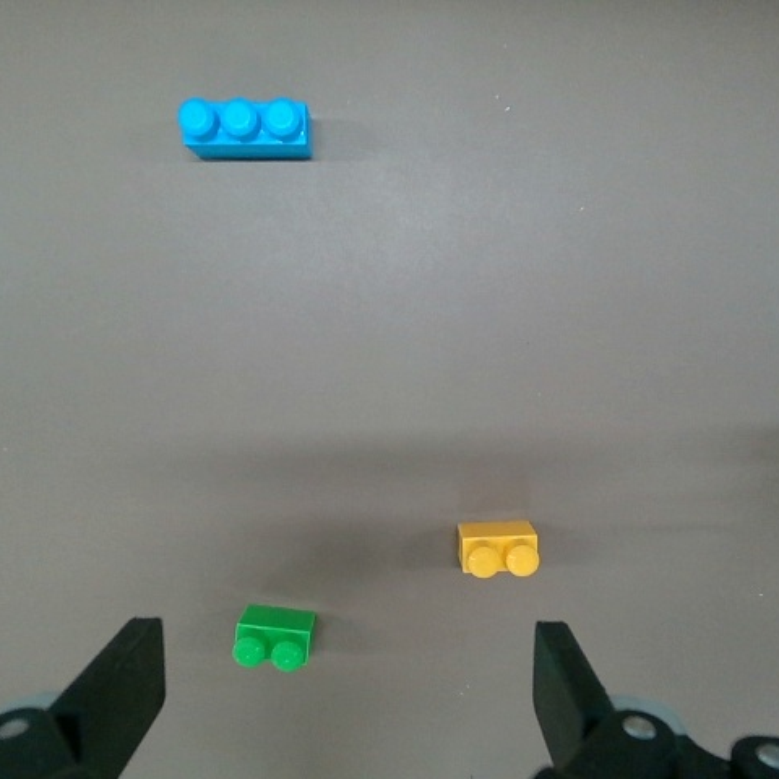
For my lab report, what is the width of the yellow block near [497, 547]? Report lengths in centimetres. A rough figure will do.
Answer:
approximately 4 cm
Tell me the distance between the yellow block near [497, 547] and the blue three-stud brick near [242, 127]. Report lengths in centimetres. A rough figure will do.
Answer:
approximately 38 cm
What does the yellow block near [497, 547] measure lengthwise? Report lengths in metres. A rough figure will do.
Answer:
approximately 0.06 m
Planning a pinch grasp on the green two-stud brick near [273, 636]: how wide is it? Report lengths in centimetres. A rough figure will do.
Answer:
approximately 7 cm
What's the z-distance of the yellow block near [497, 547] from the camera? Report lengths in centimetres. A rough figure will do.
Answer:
approximately 52 cm
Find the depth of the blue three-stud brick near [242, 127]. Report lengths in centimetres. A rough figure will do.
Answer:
approximately 47 cm
